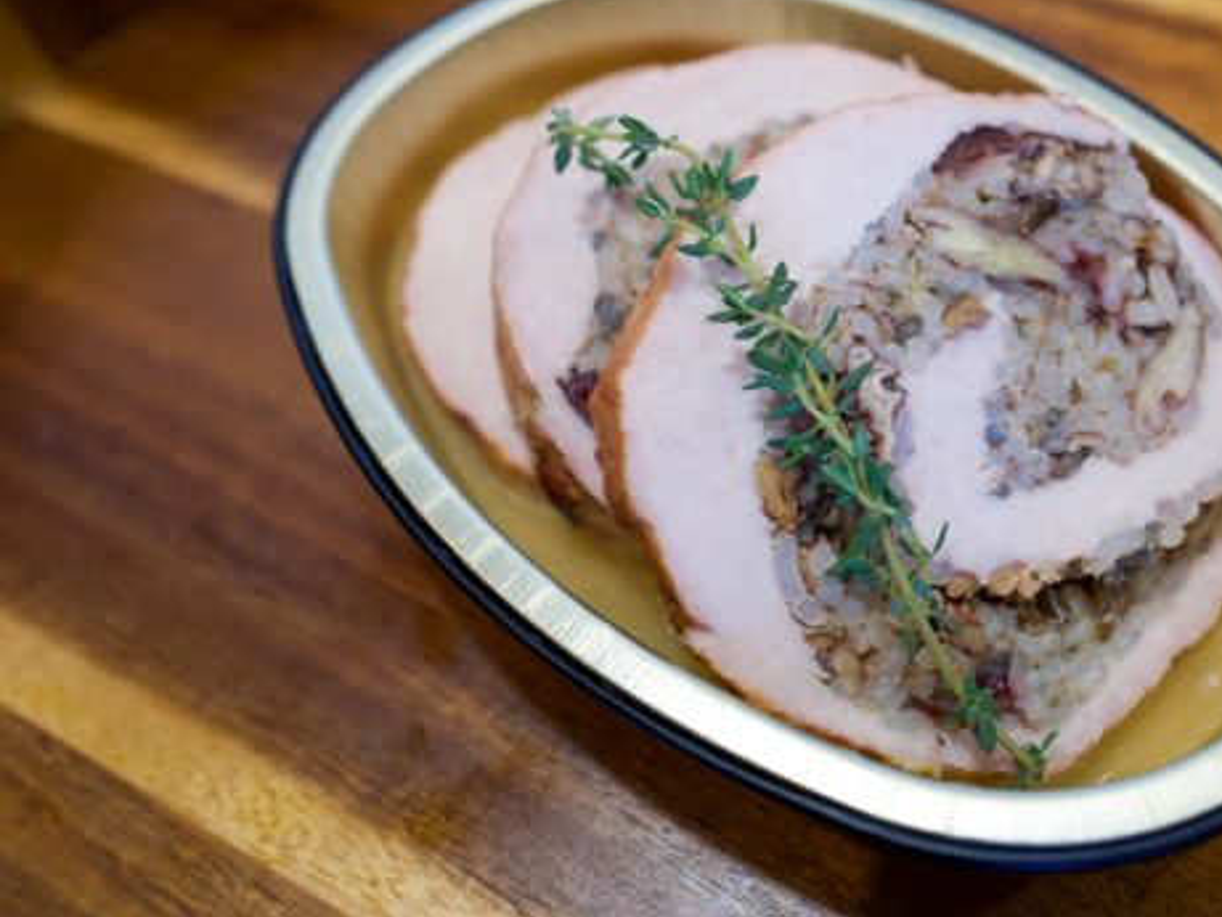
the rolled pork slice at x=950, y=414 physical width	4 inches
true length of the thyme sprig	5 inches
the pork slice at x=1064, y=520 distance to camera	11 inches
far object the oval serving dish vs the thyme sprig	the oval serving dish
